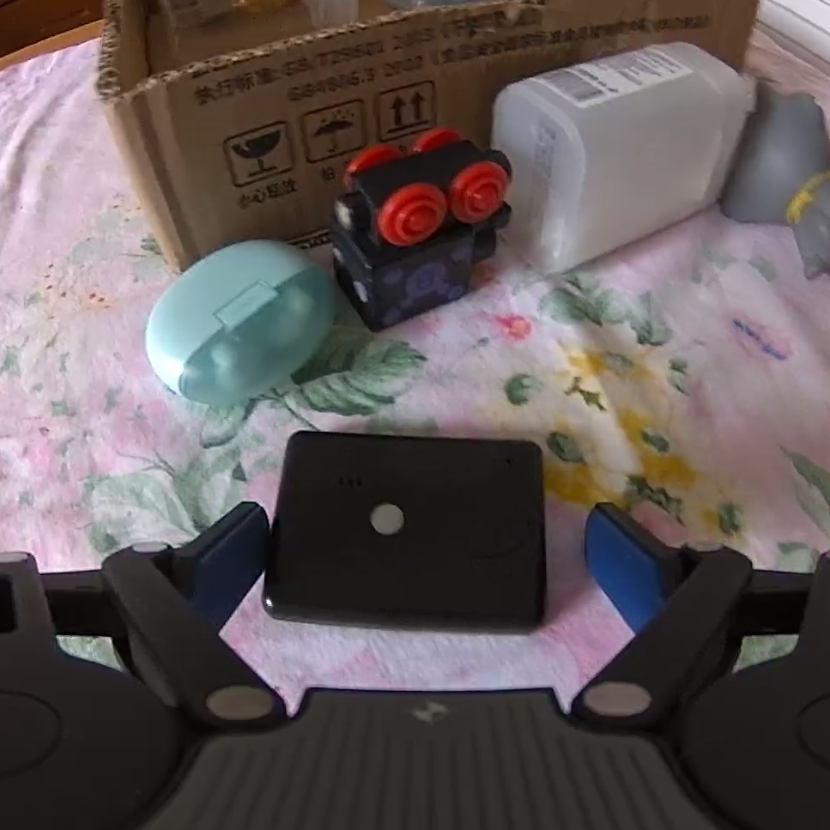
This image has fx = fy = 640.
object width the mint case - 5.6 centimeters
